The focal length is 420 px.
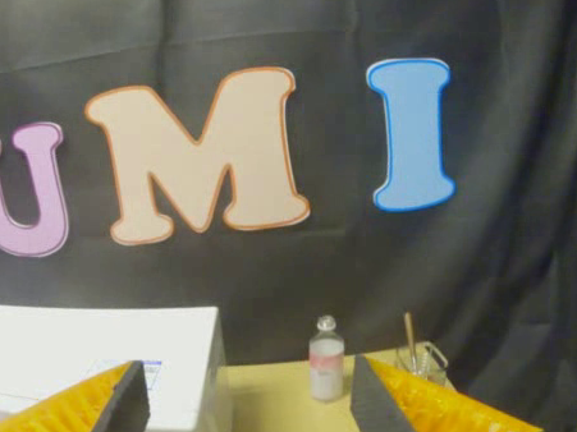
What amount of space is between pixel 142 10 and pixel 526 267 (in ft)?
3.144

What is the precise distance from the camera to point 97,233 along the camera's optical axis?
712 millimetres

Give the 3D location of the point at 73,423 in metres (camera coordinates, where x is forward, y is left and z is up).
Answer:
(0.094, 0.061, -0.071)

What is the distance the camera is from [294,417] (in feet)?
2.124

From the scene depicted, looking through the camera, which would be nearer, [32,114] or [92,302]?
[32,114]

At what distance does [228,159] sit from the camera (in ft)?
2.223

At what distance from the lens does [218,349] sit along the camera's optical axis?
0.569 metres

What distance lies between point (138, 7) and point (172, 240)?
0.485 metres

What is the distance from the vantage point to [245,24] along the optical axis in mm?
613

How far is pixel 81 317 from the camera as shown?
0.558 meters

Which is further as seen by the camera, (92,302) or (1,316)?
(92,302)

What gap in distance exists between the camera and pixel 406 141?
2.258 feet

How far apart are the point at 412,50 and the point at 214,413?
0.704m

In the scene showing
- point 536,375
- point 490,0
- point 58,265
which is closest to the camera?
point 490,0

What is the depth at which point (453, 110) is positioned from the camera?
677 millimetres

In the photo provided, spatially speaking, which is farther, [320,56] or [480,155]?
[480,155]

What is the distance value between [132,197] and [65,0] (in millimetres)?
454

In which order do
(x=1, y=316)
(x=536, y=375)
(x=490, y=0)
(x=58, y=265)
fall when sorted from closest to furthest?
(x=1, y=316), (x=490, y=0), (x=58, y=265), (x=536, y=375)

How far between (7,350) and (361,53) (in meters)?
0.759

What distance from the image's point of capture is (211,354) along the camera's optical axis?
0.505 metres

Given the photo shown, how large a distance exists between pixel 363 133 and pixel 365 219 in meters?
0.172

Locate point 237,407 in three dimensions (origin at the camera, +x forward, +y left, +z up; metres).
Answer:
(0.681, 0.085, -0.402)

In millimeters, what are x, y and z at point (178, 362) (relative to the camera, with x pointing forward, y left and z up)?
(456, 128, -203)
